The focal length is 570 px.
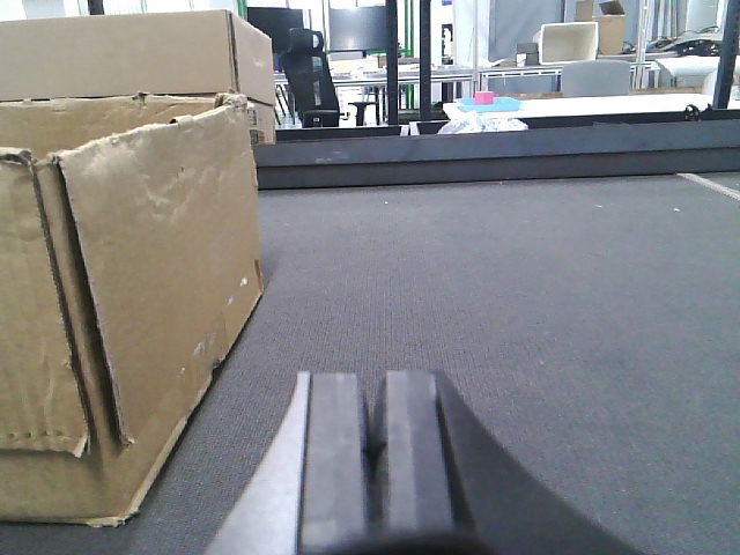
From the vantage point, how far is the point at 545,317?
1.582 feet

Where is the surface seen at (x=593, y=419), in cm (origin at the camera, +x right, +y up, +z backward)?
(13.8, -10.0, -35.0)

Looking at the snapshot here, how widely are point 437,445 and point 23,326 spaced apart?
221 mm

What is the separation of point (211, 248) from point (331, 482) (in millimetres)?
352

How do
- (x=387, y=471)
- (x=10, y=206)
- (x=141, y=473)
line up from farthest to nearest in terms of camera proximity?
(x=141, y=473) > (x=10, y=206) > (x=387, y=471)

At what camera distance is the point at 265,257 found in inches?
26.28

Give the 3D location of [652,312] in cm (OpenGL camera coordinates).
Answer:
(24.1, -4.8, -48.4)

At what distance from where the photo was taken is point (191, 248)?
373 mm

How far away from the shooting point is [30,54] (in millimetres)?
902

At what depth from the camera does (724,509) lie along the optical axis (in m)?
0.281

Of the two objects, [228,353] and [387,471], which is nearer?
[387,471]

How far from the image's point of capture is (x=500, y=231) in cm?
70.6

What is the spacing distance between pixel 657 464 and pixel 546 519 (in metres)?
0.291

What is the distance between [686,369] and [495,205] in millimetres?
458

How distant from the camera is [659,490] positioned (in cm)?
29.4

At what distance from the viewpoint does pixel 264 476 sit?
0.266 ft

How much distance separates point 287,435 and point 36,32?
3.319 feet

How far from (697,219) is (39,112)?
747 millimetres

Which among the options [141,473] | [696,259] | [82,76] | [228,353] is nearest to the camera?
[141,473]

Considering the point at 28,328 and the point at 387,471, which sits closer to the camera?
the point at 387,471

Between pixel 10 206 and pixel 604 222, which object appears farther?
pixel 604 222

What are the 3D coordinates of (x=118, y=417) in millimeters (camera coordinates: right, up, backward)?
(-121, -79, -276)

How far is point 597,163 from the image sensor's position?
37.40 inches
